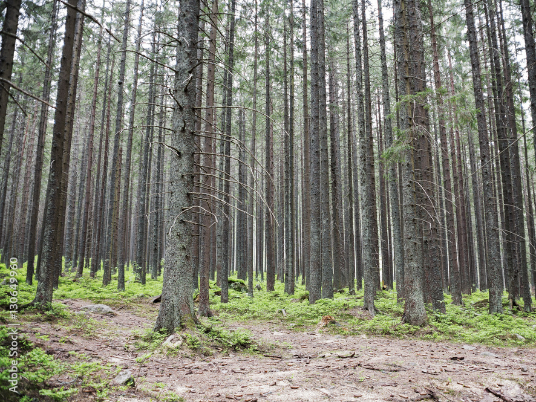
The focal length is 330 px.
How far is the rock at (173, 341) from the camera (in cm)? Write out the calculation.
Opposite edges: (163, 345), (176, 333)
True span ~ 30.9 cm
Span in pixels = sqrt((176 - 163)**2 + (345 - 333)**2) = 18 px
Distance from the camera = focal length * true span / span in pixels = 330 * 30.9 / 18 = 566.5 cm
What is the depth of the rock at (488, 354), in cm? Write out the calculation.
Opposite edges: (480, 353), (497, 355)
True span ~ 36.6 cm
Span in pixels = sqrt((497 - 480)**2 + (355 - 353)**2) = 17 px
Distance from the camera = focal length * true span / span in pixels = 330 * 36.6 / 17 = 710.5 cm
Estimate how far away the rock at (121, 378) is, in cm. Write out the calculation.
Opposite edges: (111, 382), (134, 382)
True span ~ 30.2 cm
Span in pixels = 134 - 111 = 23 px
Distance from the camera = focal length * true span / span in pixels = 330 * 30.2 / 23 = 433.3 cm
